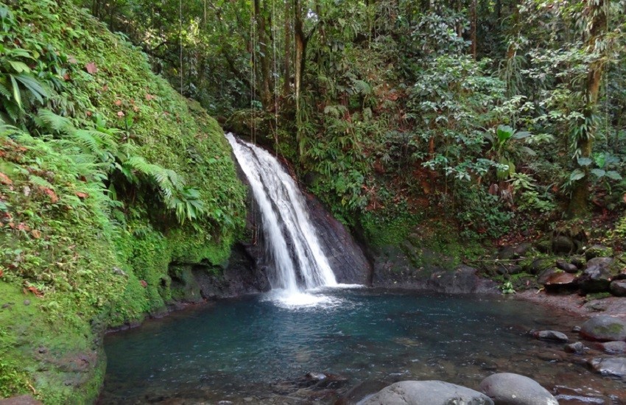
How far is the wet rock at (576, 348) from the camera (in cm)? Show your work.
Opposite edges: (565, 346), (585, 348)
Actual size ≈ 30.0 cm
Apparent size = √((585 - 565)² + (348 - 346)²) = 20 px
Focal length ≈ 400 px
Depth = focal length × actual size / apparent size = 400 × 30.0 / 20 = 600.0 cm
